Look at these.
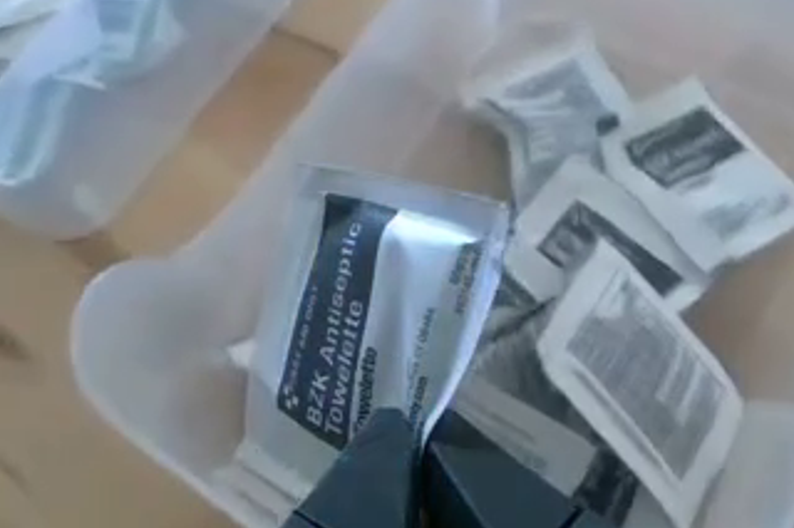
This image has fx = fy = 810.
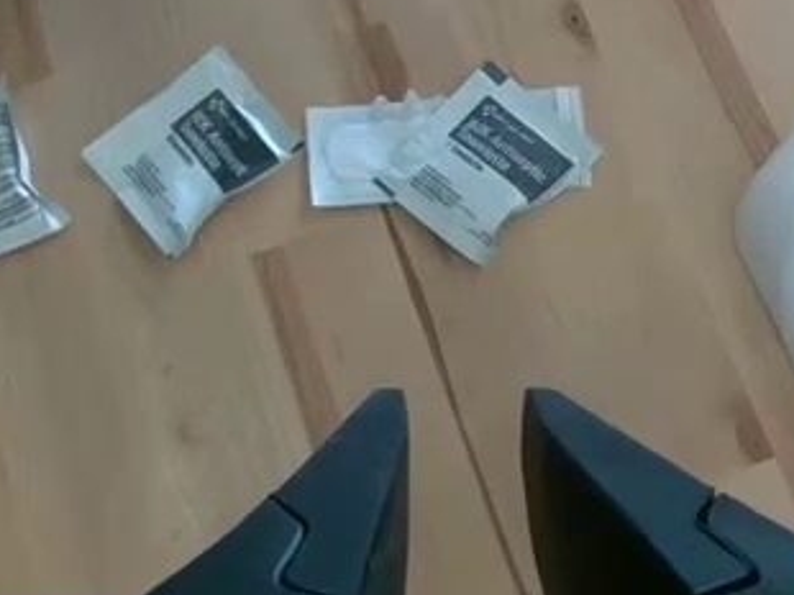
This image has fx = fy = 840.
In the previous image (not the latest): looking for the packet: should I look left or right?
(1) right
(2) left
(1)
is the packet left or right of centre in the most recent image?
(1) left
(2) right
(1)
